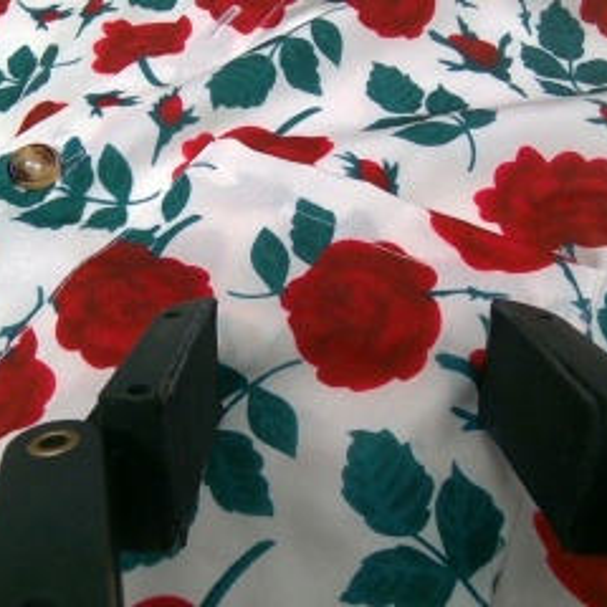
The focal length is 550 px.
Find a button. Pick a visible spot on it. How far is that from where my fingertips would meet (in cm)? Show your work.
Where the fingertips would meet: at (346, 335), depth ≈ 11.2 cm
Button: at (34, 163), depth ≈ 13.7 cm
Forward = object depth - fingertip depth = 13.7 - 11.2 = 2.5 cm
Right of the fingertips ≈ -7.6 cm
Down from the fingertips ≈ -4.2 cm
Total distance = sqrt(forward^2 + right^2 + down^2) = sqrt(2.5^2 + (-7.6)^2 + (-4.2)^2) = 9.0 cm
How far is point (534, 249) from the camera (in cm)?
12.6
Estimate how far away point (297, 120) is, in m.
0.15
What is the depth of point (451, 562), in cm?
9.4
